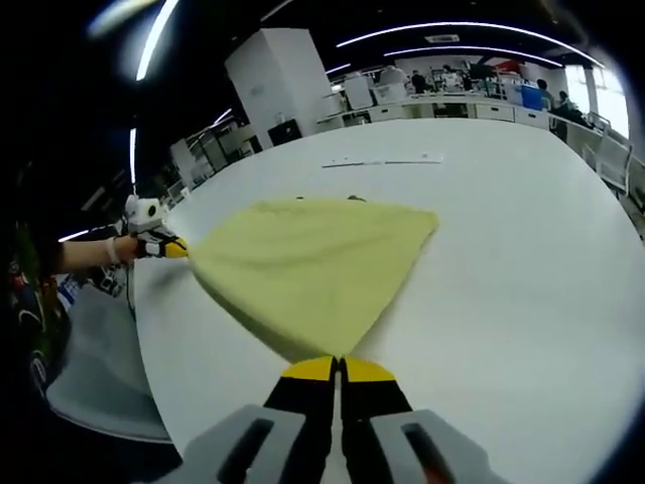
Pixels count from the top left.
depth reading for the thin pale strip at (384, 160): 417 millimetres.
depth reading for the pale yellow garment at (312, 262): 206 millimetres.
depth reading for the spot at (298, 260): 216 millimetres.
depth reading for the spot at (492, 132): 433 millimetres.
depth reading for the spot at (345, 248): 207 millimetres.
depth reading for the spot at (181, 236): 539 millimetres.
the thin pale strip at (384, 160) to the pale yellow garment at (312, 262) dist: 327 millimetres.
